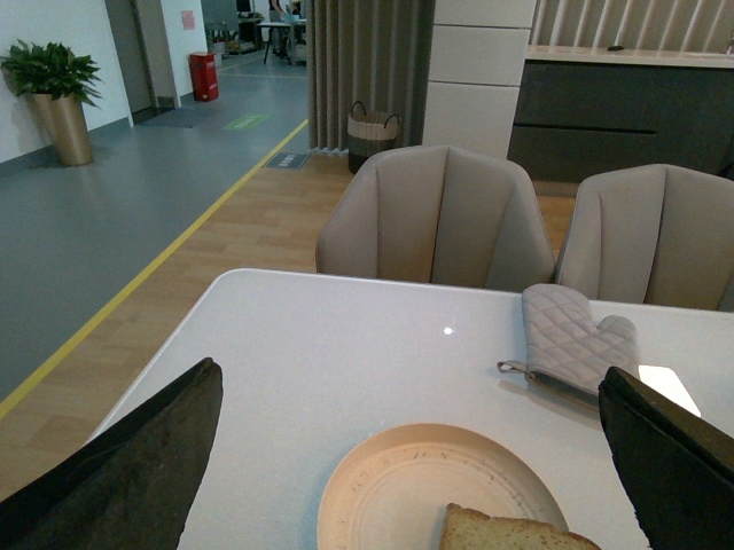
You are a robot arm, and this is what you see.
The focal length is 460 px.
The spot at (x=326, y=375) and the plate seen at (x=401, y=487): which one is nearer to the camera?

The plate seen at (x=401, y=487)

From where this photo was taken, how far away is the spot at (x=451, y=150)?

34.8in

Camera distance of the spot at (x=350, y=324)?

28.1in

Would you say the spot at (x=371, y=503) or the spot at (x=375, y=257) is farther from the camera?

The spot at (x=375, y=257)

